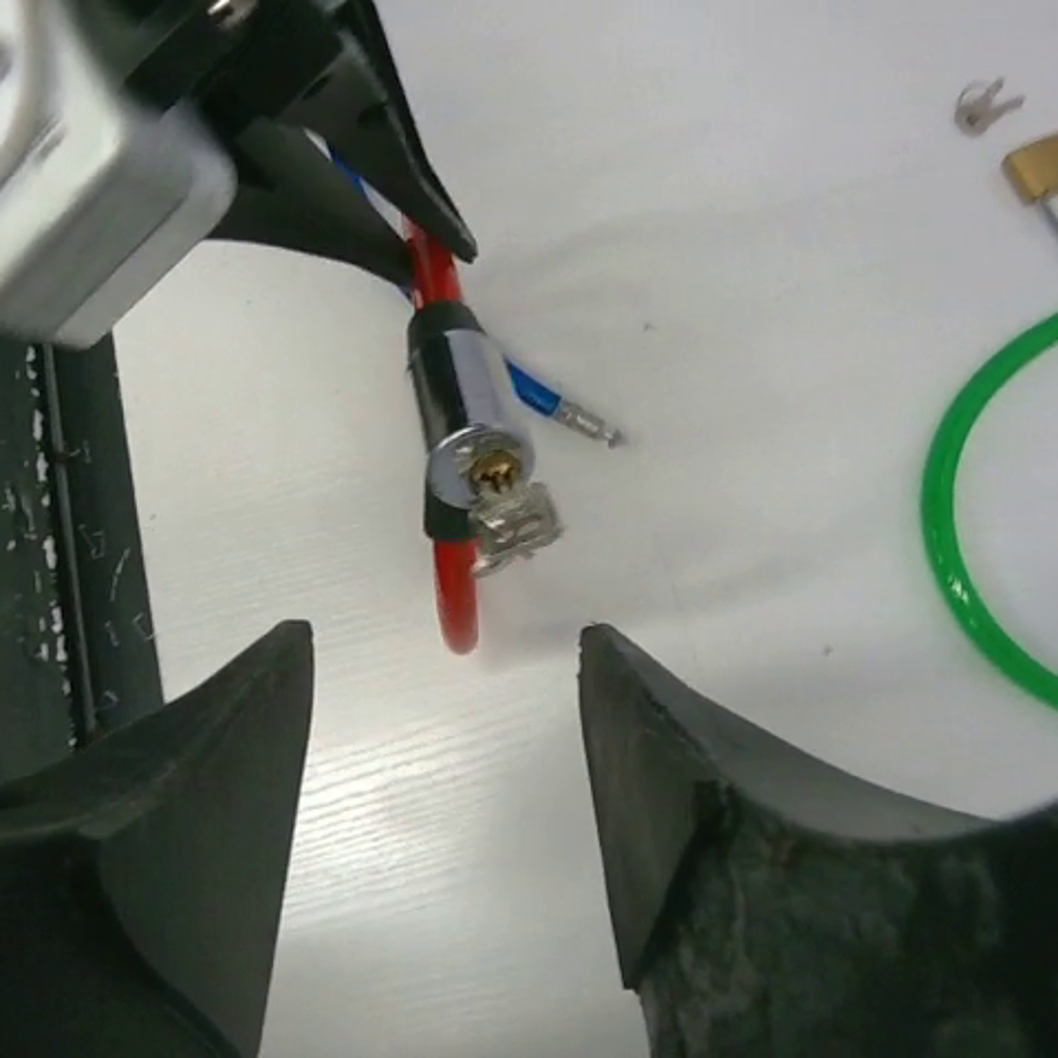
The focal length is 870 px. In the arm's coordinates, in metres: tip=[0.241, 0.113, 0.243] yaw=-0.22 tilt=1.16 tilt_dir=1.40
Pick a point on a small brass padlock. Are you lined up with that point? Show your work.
Small brass padlock: pixel (1045, 170)
Spot straight below the gripper: (506, 735)
Error right in the image ≈ 0.261 m
Error up in the image ≈ 0.259 m
Image right, in the arm's axes = (cos(yaw), sin(yaw)) = (cos(-0.22), sin(-0.22)) = (0.976, -0.218)
Image up, in the arm's axes = (-sin(yaw), cos(yaw)) = (0.218, 0.976)
Move = error right × image right + error up × image up = 0.261 × (0.976, -0.218) + 0.259 × (0.218, 0.976) = (0.311, 0.196) m
Target = tip + move = (0.241, 0.113) + (0.311, 0.196) = (0.552, 0.309) m
Distance to move = √(0.311² + 0.196²) = 0.368 m
Lined up (within 0.02 m)? 0.368 ≥ 0.02, so no
